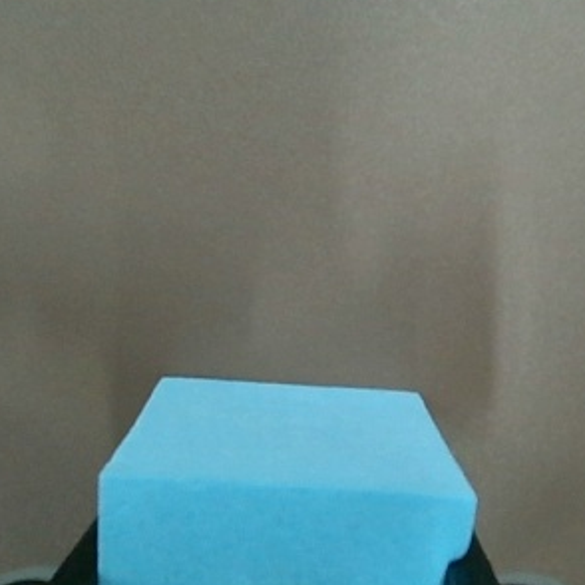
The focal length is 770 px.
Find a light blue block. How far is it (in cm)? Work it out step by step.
Position in the image: (285, 524)
Opposite edges: (101, 555), (451, 561)
Size in pixels = √((451 − 101)² + (561 − 555)²) = 350 px
Actual size ≈ 5.4 cm
Distance from the camera = focal length × actual size ÷ size in pixels = 770 × 5.4 ÷ 350 = 11.9 cm
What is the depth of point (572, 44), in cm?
17.3
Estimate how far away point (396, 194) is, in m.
0.17
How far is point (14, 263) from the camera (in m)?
0.17
